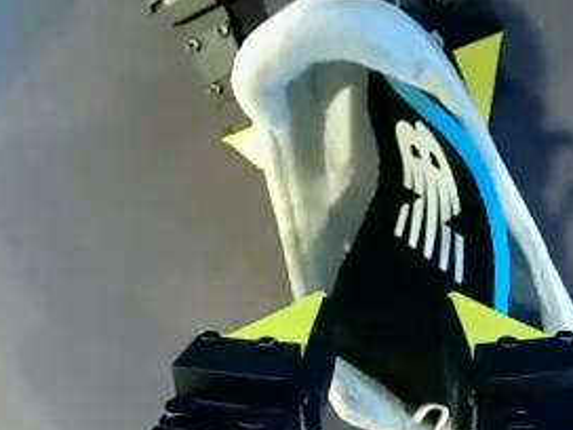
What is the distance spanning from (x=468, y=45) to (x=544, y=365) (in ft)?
0.368

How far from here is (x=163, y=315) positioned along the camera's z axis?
0.277 meters

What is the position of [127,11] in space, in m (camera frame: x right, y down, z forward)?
(-0.102, -0.115, 0.239)

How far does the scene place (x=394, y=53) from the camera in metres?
0.104

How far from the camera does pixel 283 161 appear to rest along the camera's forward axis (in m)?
0.137

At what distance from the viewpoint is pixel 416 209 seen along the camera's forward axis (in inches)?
5.57

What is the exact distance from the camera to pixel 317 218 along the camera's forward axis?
0.483 feet

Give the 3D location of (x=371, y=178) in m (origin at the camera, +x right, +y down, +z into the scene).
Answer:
(0.030, -0.013, 0.154)

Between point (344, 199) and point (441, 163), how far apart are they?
3.7cm

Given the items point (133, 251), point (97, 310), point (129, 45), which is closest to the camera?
point (129, 45)

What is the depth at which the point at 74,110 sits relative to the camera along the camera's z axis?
0.872 ft

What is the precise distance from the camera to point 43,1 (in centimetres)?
26.0

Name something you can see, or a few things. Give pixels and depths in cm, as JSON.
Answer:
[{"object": "black insole", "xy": [405, 245], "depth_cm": 14.1}, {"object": "shoe", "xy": [293, 140], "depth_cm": 13.7}]

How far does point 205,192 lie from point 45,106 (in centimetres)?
14.1

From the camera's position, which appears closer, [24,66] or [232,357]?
[232,357]

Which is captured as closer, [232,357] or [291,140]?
[232,357]

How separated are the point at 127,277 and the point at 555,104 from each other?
27.0 cm

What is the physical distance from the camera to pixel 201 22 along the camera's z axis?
0.541 ft
